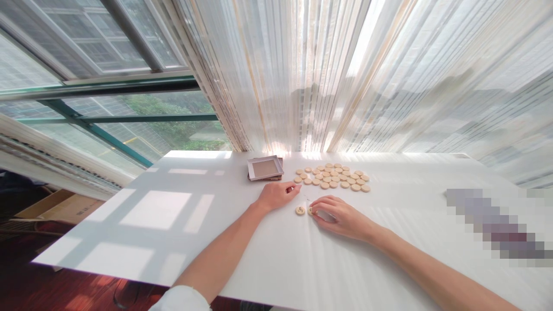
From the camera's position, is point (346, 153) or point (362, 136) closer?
point (362, 136)

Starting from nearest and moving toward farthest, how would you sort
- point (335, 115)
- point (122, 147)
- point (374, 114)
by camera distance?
point (374, 114) → point (335, 115) → point (122, 147)

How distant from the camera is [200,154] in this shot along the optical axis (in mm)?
645

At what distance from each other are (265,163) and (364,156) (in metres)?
0.389

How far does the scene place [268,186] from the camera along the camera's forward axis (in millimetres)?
381

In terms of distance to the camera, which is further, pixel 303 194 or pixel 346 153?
pixel 346 153

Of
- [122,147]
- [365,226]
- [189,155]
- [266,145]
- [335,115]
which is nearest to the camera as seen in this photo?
[365,226]

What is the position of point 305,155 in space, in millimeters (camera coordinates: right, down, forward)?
(118, 6, 560)

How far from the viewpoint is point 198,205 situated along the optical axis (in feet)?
1.351

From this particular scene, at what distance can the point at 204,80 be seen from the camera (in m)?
0.349

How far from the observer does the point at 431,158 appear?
19.90 inches

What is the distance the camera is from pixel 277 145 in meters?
0.565

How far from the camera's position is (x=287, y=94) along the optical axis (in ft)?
1.190

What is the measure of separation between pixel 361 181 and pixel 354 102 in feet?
1.018

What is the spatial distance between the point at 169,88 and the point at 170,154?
1.283 feet

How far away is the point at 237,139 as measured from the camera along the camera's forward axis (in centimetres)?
54.8

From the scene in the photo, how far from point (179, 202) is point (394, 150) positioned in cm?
83.7

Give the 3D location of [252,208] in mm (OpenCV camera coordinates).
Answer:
(-63, 184, 345)

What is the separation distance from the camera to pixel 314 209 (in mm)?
342

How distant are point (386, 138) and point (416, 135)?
8.7cm

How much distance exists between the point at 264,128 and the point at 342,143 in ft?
1.012

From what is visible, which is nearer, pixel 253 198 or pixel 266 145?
pixel 253 198

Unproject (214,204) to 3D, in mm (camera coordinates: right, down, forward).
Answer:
(-189, 200, 408)
